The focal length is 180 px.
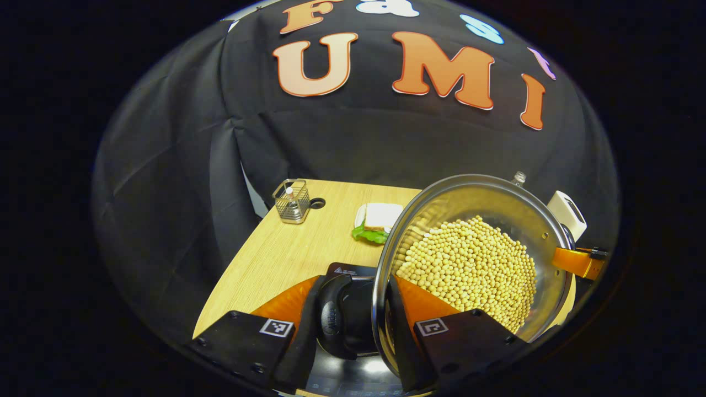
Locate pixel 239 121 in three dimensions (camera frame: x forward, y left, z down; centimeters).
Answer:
(54.6, 47.3, -37.6)

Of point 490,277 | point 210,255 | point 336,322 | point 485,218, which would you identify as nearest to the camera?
point 336,322

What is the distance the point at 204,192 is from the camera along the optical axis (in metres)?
0.517

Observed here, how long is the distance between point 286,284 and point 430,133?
576 millimetres

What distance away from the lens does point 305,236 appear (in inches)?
16.14

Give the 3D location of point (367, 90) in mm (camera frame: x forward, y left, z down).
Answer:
(409, -41, -360)

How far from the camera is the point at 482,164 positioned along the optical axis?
0.458 m

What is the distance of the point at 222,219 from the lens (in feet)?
2.017

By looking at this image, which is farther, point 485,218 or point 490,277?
point 485,218

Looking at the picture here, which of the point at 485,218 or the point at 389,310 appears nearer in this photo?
the point at 389,310

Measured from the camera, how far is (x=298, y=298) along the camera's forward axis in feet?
0.301

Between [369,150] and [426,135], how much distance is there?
0.656 ft

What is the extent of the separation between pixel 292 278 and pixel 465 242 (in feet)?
1.038

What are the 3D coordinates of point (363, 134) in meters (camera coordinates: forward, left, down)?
(0.532, -0.036, -0.242)

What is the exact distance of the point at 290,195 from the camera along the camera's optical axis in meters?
0.412

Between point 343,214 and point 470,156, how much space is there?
453 millimetres

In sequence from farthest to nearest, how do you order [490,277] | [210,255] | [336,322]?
[210,255] > [490,277] > [336,322]

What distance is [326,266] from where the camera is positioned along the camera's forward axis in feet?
1.110

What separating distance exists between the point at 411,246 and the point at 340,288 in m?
0.097

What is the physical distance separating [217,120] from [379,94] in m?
0.644

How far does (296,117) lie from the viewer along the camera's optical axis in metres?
0.539

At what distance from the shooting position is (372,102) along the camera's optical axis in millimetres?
437

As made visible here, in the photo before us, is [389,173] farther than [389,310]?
Yes
